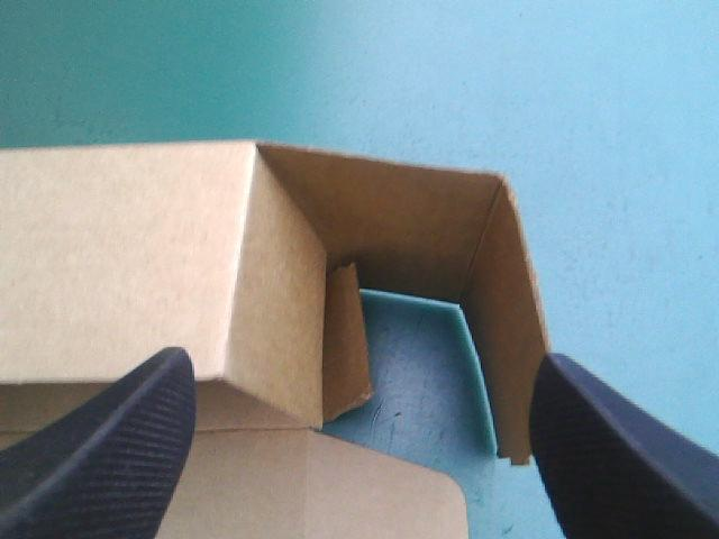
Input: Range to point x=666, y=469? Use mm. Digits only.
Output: 77
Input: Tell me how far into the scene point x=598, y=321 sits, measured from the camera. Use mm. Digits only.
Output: 380
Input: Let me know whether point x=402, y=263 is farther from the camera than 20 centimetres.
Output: yes
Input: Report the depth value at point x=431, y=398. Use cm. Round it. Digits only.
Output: 37
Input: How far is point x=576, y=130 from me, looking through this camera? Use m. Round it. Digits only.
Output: 0.44
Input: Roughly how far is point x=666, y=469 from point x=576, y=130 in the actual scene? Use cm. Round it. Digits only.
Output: 40
